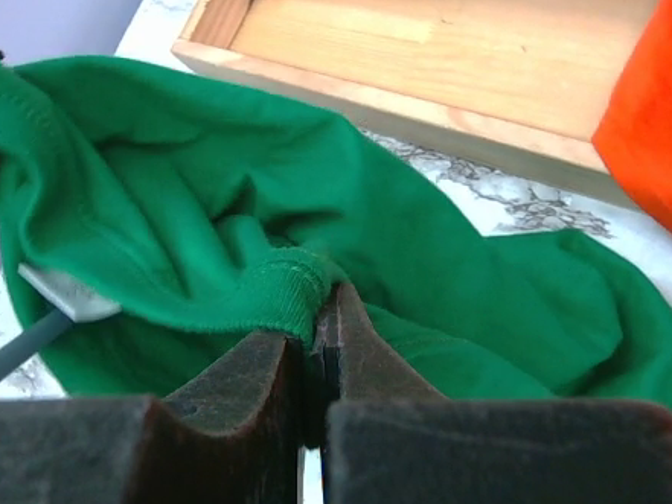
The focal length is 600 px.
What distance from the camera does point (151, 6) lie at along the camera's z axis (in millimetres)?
651

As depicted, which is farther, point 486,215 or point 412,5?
point 412,5

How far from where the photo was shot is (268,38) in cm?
55.1

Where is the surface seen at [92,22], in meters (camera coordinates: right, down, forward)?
(-0.275, -0.260, 0.664)

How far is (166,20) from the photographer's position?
0.632 m

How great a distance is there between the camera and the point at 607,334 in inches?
12.85

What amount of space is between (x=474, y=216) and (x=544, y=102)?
95 mm

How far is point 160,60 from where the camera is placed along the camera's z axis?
0.619 m

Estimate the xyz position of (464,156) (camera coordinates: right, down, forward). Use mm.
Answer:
(93, -70, 430)

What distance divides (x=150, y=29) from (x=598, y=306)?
0.537 m

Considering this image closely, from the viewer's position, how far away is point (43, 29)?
626 mm

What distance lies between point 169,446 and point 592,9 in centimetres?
46.6

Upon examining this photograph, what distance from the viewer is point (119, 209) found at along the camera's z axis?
0.198 metres

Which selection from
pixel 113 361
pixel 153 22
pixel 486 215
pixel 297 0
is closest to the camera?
pixel 113 361

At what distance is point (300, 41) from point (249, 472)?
52.7 cm

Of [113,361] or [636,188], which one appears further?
[636,188]

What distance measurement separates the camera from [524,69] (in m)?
0.429

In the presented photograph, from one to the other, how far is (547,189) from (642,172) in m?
0.081

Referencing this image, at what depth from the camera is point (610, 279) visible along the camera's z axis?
0.348 m

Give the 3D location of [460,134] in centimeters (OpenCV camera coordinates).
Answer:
(8.3, -7.8, 39.4)

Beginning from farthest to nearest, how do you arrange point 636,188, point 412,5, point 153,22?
point 153,22 → point 412,5 → point 636,188

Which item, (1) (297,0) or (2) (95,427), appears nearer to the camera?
(2) (95,427)

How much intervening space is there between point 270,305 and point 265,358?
0.029 meters
